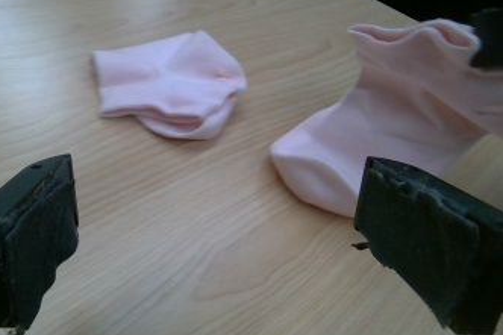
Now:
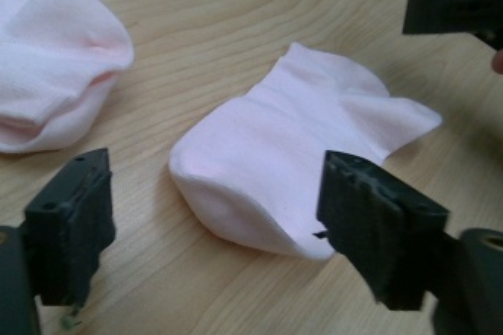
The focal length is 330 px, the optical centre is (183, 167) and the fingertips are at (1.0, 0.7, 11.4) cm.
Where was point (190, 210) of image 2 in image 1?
[285, 185]
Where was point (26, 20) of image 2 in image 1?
[178, 62]
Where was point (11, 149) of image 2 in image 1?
[181, 135]
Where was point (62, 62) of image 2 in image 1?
[206, 85]
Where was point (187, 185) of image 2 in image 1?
[285, 163]
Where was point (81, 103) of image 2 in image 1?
[221, 110]
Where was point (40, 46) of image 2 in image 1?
[188, 77]
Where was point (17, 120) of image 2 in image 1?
[187, 117]
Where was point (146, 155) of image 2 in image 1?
[257, 147]
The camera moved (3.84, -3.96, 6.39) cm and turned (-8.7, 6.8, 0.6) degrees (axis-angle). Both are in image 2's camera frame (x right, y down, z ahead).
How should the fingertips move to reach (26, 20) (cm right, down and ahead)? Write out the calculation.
Match in image 1: (178, 62)
Lens distortion: small
Without the rotation = (178, 62) rotated by (8.7, -6.8, -0.6) degrees = (135, 2)
Parallax in x = 135 - 26 = 109 px
Pixels from centre = 135 - 183 = -48 px
Depth = (focal length * move right - pixels from centre * move ahead) / parallax = (330 * 3.84 - (-48) * 6.39) / 109 = (1267.2 - (-306.72)) / 109 = 1573.92 / 109 = 14.4 cm
Right of the camera = (x - centre x) * depth / focal length = (26 - 183) * 14.4 / 330 = -6.9 cm
Down from the camera = (y - centre y) * depth / focal length = (20 - 167) * 14.4 / 330 = -6.4 cm
Offset = (right, down, depth) - fingertips = (-6.9, -6.4, 14.4) - (1.0, 0.7, 11.4) = (-7.9, -7.1, 3.0) cm
Would closing now pinch that exact spot? no
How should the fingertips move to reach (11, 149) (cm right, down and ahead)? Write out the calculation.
Match in image 1: (181, 135)
Lens distortion: small
Without the rotation = (181, 135) rotated by (8.7, -6.8, -0.6) degrees = (140, 83)
Parallax in x = 140 - 11 = 129 px
Pixels from centre = 140 - 183 = -43 px
Depth = (focal length * move right - pixels from centre * move ahead) / parallax = (330 * 3.84 - (-43) * 6.39) / 129 = (1267.2 - (-274.77)) / 129 = 1541.97 / 129 = 12.0 cm
Right of the camera = (x - centre x) * depth / focal length = (11 - 183) * 12.0 / 330 = -6.3 cm
Down from the camera = (y - centre y) * depth / focal length = (149 - 167) * 12.0 / 330 = -0.7 cm
Offset = (right, down, depth) - fingertips = (-6.3, -0.7, 12.0) - (1.0, 0.7, 11.4) = (-7.3, -1.4, 0.6) cm
Would closing now pinch that exact spot? no
